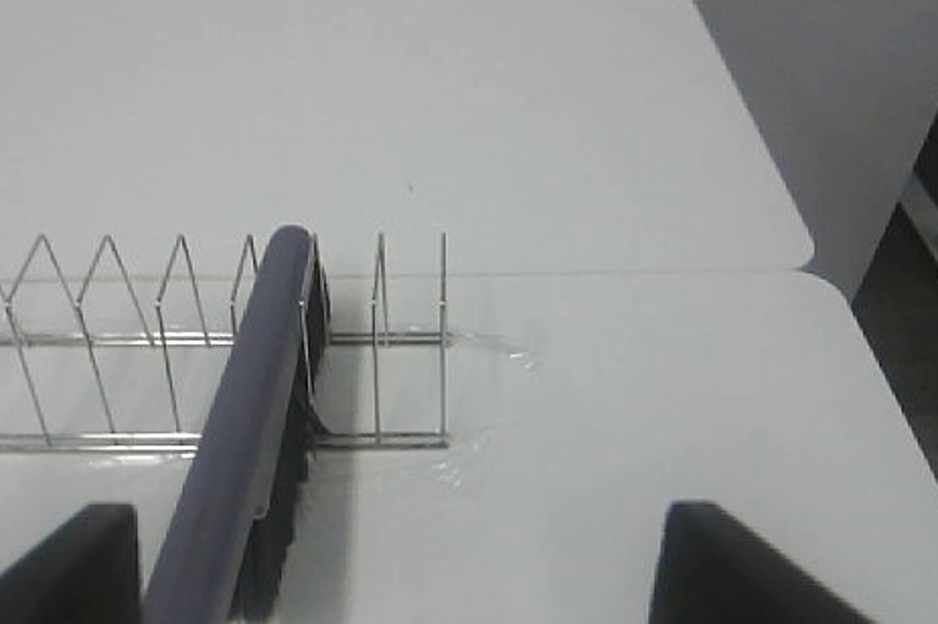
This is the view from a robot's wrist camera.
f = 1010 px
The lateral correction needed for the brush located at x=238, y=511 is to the left.
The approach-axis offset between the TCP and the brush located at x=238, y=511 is 23 centimetres.
